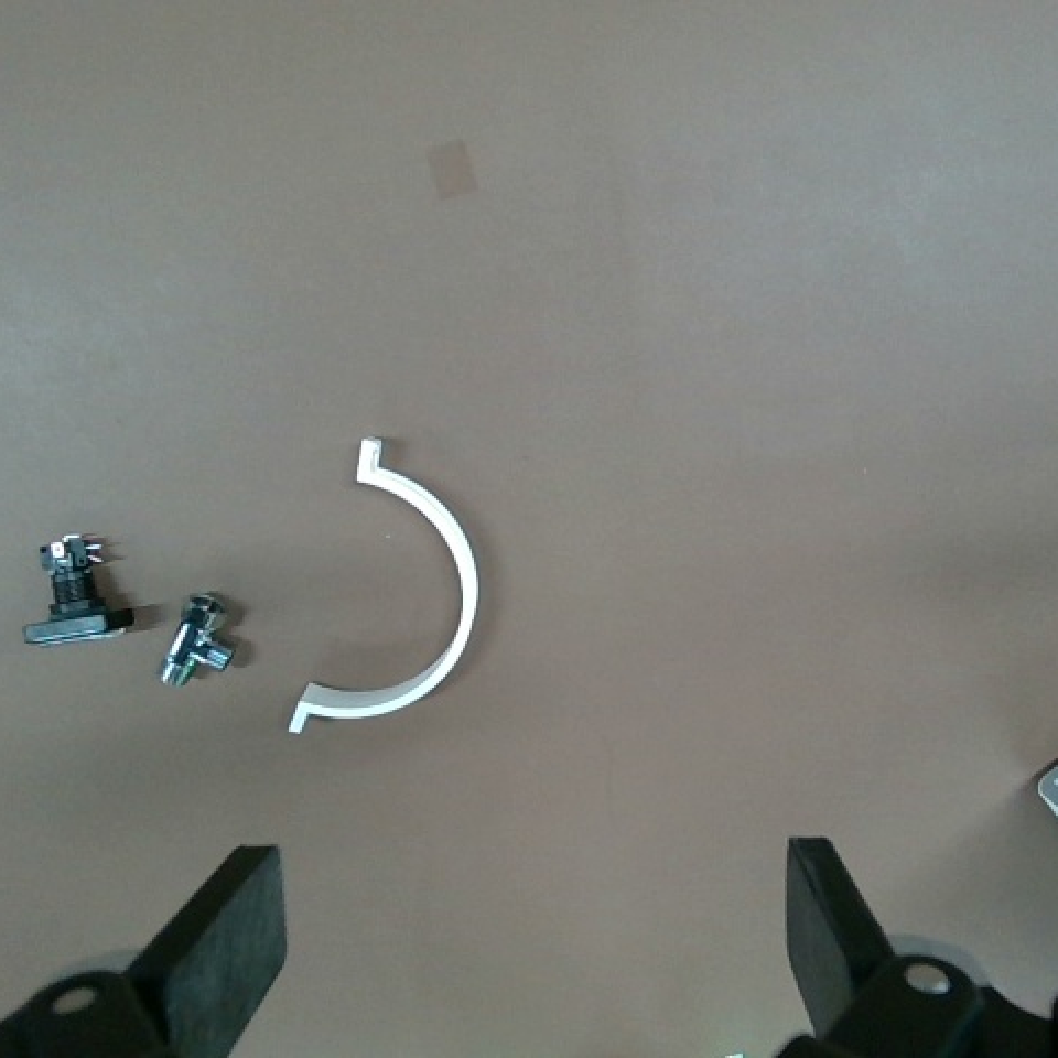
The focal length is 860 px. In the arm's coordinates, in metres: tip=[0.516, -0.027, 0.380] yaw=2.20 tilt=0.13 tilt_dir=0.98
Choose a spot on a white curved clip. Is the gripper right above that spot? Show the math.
White curved clip: pixel (329, 704)
Where the gripper would land: (549, 511)
Gap right in the image ≈ -0.145 m
Gap up in the image ≈ -0.119 m
Image right, in the arm's axes = (cos(yaw), sin(yaw)) = (cos(2.20), sin(2.20)) = (-0.589, 0.808)
Image up, in the arm's axes = (-sin(yaw), cos(yaw)) = (-0.808, -0.589)
Move = gap right × image right + gap up × image up = -0.145 × (-0.589, 0.808) + (-0.119) × (-0.808, -0.589) = (0.182, -0.047) m
Target = tip + move = (0.516, -0.027) + (0.182, -0.047) = (0.698, -0.074) m
Length of the move = √(0.182² + (-0.047)²) = 0.188 m
Lined up (within 0.02 m)? 0.188 ≥ 0.02, so no
